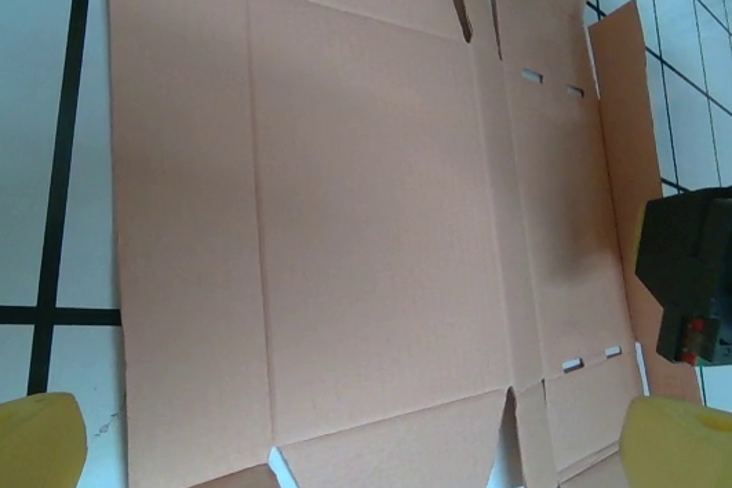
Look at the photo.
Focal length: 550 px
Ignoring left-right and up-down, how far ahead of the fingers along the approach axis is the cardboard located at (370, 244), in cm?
9.7 cm

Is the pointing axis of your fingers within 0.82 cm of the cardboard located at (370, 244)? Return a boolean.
False

